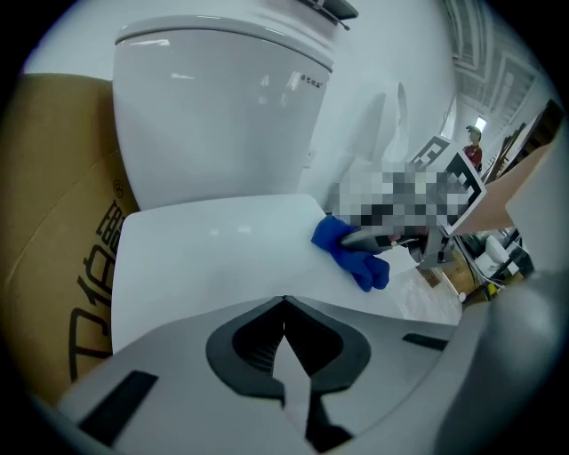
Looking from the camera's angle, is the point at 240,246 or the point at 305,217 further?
the point at 305,217

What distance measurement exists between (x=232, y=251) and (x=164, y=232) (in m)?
0.10

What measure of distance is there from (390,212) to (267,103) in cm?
24.0

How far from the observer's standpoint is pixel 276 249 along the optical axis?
18.4cm

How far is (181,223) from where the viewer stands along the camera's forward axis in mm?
162

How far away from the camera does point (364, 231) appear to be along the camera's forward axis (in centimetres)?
16.3

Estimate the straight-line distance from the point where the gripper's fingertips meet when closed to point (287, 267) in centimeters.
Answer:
6.3

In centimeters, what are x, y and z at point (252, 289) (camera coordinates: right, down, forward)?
(-3.4, 6.9, 14.3)

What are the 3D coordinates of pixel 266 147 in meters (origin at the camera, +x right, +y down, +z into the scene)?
(-0.030, -0.144, 0.217)

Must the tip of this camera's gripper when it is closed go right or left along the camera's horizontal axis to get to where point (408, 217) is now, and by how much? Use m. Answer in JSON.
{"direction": "right", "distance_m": 0.131}

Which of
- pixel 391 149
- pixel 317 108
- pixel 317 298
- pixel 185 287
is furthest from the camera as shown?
pixel 391 149

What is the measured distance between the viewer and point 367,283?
17.3cm

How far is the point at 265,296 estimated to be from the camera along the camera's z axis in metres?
0.14

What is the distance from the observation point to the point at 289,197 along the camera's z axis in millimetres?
267

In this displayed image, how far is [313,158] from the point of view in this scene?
58.4 cm

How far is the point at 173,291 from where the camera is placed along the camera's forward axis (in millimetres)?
112

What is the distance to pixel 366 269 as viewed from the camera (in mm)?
172

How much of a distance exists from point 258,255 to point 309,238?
0.09 m

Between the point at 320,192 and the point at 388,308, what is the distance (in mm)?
696

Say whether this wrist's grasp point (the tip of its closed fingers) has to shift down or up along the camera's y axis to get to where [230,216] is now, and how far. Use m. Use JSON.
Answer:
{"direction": "up", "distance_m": 0.072}

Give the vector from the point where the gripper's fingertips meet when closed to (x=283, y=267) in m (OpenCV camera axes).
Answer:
(-0.008, -0.002, 0.060)

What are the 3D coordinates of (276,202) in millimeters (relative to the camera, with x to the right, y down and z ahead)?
(-12, -49, 246)

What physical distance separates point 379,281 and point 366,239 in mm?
78

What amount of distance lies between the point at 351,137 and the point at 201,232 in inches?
30.62

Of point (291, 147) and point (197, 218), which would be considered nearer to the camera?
point (197, 218)

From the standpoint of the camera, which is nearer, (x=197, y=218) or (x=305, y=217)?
(x=197, y=218)

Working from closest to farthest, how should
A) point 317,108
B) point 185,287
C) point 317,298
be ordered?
1. point 185,287
2. point 317,298
3. point 317,108
